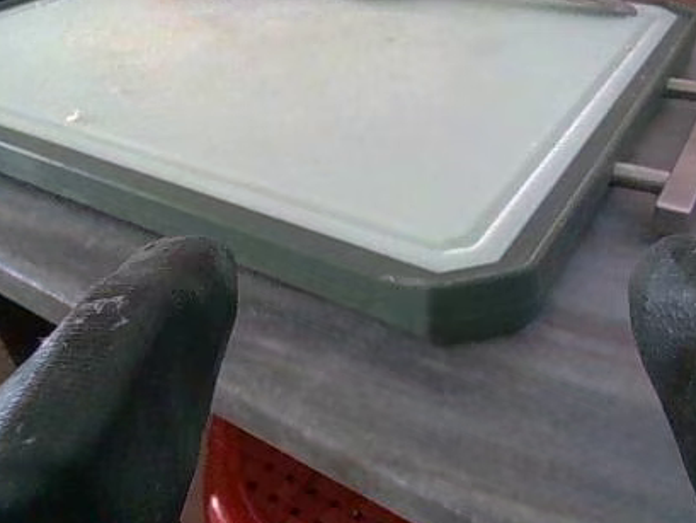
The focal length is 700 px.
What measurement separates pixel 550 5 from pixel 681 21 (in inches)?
2.84

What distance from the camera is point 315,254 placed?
0.210m

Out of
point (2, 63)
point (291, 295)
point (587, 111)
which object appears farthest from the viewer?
point (2, 63)

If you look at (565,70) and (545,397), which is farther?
(565,70)

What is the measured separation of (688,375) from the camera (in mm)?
80

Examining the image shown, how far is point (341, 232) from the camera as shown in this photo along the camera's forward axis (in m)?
0.217

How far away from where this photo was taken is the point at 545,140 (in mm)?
257

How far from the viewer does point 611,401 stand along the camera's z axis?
0.595 feet

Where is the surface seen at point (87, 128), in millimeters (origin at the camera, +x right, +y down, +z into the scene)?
(-106, -54, 289)

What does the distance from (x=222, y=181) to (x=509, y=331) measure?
11.3cm

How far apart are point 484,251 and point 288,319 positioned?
0.208 feet

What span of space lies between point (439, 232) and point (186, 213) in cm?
8.6

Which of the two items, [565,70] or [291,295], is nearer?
[291,295]

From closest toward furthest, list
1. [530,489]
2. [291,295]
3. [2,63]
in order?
[530,489] < [291,295] < [2,63]

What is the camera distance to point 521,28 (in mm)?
362

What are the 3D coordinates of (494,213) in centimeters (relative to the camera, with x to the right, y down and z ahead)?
(4.7, -1.5, 21.9)

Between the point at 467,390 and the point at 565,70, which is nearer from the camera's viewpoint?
the point at 467,390

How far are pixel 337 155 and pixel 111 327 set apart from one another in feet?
0.630

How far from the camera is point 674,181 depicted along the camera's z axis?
23.4 cm

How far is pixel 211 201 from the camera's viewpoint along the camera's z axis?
9.36 inches

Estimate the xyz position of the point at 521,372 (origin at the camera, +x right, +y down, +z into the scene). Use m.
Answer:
(0.048, 0.031, 0.192)

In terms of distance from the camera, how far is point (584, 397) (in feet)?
0.602
